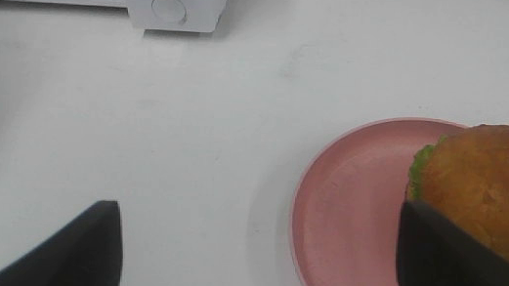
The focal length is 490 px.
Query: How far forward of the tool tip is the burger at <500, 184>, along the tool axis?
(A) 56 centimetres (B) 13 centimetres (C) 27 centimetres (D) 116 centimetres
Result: (B) 13 centimetres
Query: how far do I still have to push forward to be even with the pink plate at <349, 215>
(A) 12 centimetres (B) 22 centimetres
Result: (B) 22 centimetres
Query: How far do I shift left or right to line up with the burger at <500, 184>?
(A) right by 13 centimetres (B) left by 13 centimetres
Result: (A) right by 13 centimetres
